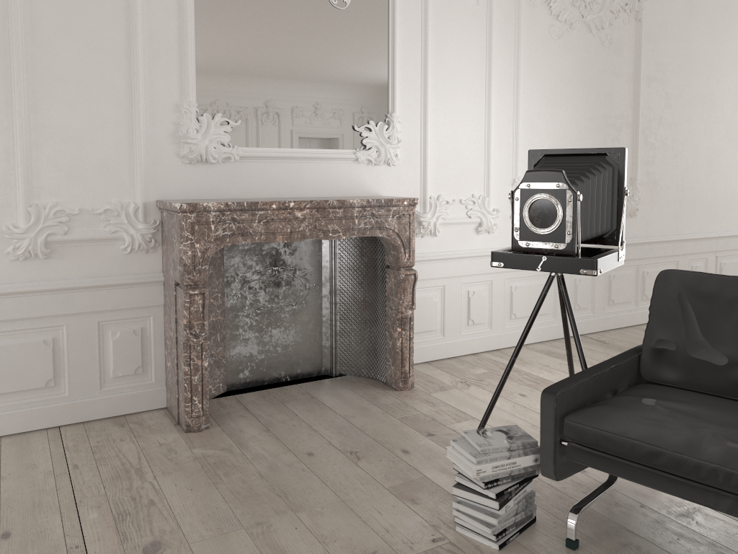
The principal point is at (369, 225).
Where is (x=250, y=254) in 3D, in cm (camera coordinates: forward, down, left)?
(413, 19, 77)

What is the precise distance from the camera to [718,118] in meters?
6.34

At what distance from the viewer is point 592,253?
3278mm

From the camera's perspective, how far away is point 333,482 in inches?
113

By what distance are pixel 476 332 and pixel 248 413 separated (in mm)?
2001

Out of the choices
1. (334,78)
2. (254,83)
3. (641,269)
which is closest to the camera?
(254,83)

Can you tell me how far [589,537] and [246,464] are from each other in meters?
1.56

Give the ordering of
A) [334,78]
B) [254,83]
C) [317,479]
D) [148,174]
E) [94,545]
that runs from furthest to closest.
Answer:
[334,78], [254,83], [148,174], [317,479], [94,545]

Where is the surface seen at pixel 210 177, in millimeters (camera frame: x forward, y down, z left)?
(3853, -295, 961)

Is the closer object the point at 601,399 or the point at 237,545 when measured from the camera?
the point at 237,545

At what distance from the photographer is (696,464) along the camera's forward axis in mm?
1987

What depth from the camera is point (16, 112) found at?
3.31 meters

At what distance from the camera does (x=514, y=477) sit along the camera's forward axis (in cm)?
243

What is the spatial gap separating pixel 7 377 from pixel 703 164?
6.11 metres

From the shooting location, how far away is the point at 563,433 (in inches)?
91.6

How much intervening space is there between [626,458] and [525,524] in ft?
1.89

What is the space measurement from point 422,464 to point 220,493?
3.12 feet

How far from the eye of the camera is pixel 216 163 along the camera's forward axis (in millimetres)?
3867

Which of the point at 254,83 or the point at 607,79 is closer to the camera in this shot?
the point at 254,83

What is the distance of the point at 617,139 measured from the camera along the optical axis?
221 inches

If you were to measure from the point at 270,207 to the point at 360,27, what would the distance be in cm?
152

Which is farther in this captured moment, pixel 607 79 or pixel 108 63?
pixel 607 79

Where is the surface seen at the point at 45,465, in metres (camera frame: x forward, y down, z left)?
(3.05, 1.15, 1.55)
